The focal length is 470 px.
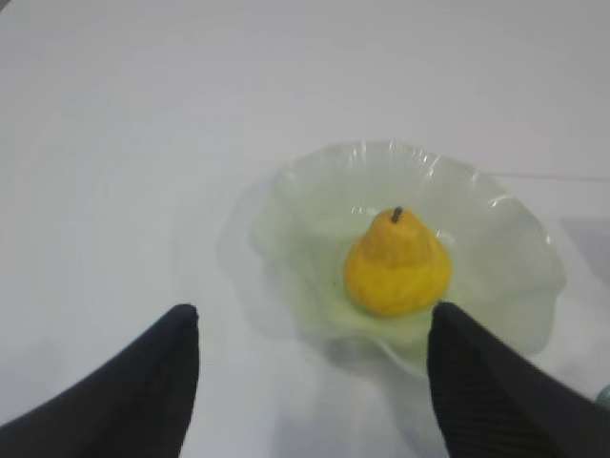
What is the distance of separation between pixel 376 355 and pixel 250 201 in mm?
170

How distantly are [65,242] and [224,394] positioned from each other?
172 millimetres

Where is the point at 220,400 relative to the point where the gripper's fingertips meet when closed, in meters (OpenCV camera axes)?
(-0.054, 0.082, 0.168)

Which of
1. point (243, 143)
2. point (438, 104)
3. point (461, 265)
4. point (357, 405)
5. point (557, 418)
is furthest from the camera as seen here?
point (438, 104)

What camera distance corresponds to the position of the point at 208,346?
1.024ft

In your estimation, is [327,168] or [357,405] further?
[327,168]

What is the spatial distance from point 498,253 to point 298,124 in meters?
0.241

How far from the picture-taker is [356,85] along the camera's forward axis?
57.2 centimetres

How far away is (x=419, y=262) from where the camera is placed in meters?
0.304

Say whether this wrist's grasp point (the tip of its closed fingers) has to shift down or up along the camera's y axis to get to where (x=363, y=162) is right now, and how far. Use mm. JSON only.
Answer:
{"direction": "up", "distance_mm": 76}

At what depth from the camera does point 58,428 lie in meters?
0.067

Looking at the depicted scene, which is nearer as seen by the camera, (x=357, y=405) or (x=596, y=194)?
(x=357, y=405)

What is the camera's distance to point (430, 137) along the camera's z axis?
0.514m

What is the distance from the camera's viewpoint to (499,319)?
13.73 inches

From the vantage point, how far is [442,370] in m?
0.108

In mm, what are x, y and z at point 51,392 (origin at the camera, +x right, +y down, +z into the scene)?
(-150, 106, 280)

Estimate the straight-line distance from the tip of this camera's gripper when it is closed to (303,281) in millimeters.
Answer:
236

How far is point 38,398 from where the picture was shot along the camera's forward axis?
0.908 feet

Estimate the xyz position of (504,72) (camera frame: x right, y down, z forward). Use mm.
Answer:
(272, -193, 646)

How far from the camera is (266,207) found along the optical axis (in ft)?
1.116

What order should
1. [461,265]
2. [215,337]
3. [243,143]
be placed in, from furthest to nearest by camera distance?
1. [243,143]
2. [461,265]
3. [215,337]

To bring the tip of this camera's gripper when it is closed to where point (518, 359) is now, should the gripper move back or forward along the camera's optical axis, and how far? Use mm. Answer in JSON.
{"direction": "back", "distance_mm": 29}

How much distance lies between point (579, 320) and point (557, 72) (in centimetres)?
43.4

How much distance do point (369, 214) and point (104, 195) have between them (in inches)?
8.86

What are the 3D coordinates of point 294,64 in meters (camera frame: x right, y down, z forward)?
(-0.013, -0.187, 0.590)

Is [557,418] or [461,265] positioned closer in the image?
[557,418]

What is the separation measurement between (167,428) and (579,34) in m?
0.889
